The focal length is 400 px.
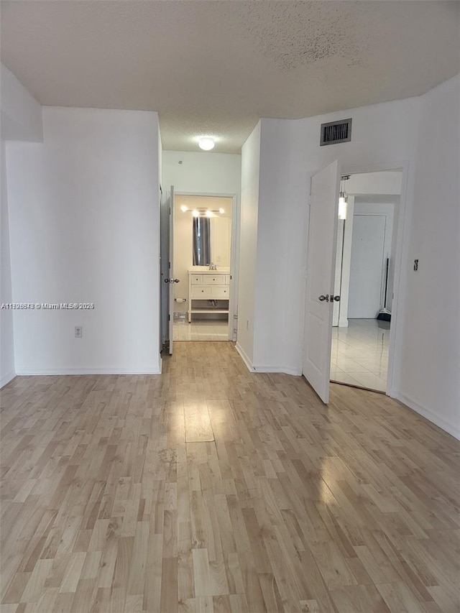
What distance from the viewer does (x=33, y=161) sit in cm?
381

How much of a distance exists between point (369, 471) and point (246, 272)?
2.87 m

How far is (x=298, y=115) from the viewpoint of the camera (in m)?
3.85

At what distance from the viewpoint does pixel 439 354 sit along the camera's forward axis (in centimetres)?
305

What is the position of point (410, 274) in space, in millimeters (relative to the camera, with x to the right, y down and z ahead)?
(1547, -272, 3438)

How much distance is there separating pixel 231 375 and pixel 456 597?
9.28ft

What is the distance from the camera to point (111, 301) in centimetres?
409

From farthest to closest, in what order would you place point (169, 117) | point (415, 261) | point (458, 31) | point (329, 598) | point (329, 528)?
1. point (169, 117)
2. point (415, 261)
3. point (458, 31)
4. point (329, 528)
5. point (329, 598)

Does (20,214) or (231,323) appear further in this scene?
(231,323)

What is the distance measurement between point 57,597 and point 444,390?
108 inches

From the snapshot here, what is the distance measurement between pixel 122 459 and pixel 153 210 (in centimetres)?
248

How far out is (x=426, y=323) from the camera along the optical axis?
3213mm

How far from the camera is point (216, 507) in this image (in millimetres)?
2004

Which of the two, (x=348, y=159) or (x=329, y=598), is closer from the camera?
(x=329, y=598)

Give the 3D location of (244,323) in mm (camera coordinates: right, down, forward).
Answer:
(172, 212, 4918)

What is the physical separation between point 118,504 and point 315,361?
2255 millimetres

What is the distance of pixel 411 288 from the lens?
11.2 ft

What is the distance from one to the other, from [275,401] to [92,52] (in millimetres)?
2939

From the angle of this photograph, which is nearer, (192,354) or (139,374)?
(139,374)

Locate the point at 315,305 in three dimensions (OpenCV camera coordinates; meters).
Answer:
(0.81, -0.01, 3.76)

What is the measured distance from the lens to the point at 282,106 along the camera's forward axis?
3.63 m

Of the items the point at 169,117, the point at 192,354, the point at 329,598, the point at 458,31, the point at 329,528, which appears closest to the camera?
the point at 329,598

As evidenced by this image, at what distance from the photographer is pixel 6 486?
2137 millimetres
